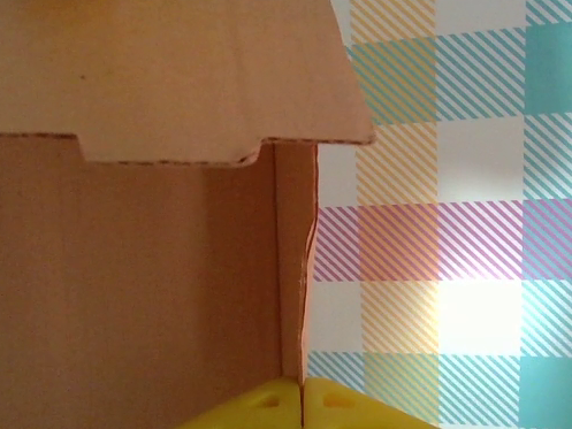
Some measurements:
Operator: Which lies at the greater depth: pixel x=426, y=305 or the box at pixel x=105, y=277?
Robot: That would be pixel x=426, y=305.
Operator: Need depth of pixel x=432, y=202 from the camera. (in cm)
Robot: About 49.2 centimetres from the camera.
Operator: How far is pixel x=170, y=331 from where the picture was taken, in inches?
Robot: 6.2 inches.
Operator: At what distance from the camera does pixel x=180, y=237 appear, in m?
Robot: Somewhere near 0.157 metres.
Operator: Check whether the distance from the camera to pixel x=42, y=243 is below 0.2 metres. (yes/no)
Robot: Yes.
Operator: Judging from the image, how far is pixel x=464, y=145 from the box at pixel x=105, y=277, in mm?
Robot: About 419 millimetres, straight-line.
